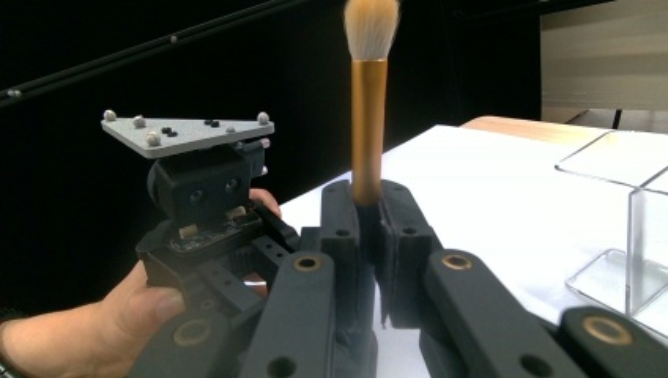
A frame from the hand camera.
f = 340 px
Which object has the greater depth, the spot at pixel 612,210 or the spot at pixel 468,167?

The spot at pixel 468,167 is further.

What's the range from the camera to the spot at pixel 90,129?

Maybe 100.1cm.

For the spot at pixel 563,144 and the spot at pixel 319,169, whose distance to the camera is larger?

I think the spot at pixel 319,169.

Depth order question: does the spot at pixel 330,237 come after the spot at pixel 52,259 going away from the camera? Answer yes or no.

No.

